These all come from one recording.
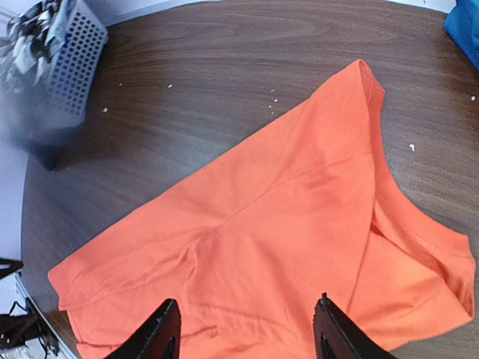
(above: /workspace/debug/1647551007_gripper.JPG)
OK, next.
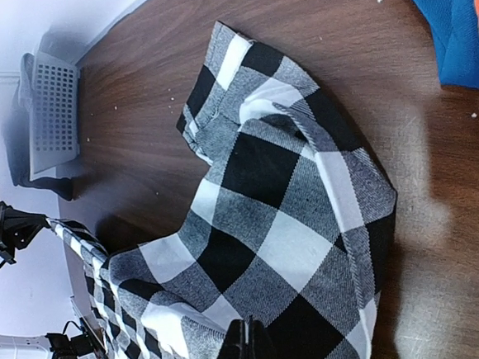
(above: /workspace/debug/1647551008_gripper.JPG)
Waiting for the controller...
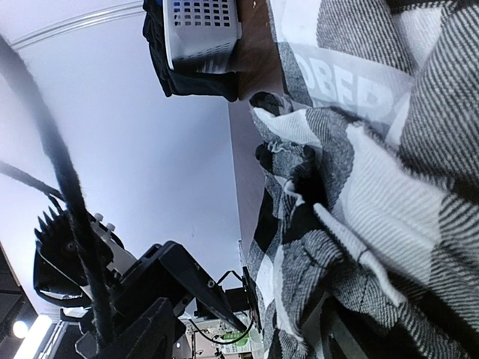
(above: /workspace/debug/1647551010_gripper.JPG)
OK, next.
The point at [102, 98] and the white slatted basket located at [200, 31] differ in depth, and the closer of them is the white slatted basket located at [200, 31].
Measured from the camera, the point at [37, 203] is 24.1 inches away.
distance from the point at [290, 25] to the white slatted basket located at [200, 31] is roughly 10.5 inches
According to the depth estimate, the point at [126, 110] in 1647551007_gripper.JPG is 12.9 inches from the camera.
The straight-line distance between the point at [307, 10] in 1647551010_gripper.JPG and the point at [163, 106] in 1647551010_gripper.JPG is 24.7 inches.
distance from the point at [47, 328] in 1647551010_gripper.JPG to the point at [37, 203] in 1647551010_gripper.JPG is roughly 19.9 inches
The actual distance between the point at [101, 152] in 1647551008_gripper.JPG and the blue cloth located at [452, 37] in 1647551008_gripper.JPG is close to 17.2 inches.
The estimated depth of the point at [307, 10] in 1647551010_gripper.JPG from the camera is 2.9 inches.
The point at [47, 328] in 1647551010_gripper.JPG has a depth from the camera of 25.4 inches.
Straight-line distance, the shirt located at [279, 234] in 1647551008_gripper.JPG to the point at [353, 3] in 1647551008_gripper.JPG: 6.0 inches.
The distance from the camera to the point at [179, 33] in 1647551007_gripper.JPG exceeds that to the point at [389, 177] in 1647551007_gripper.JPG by 4.4 inches.
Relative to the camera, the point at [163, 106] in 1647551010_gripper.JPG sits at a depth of 25.2 inches.
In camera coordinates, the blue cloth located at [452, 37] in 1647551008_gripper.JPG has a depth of 3.0 inches.
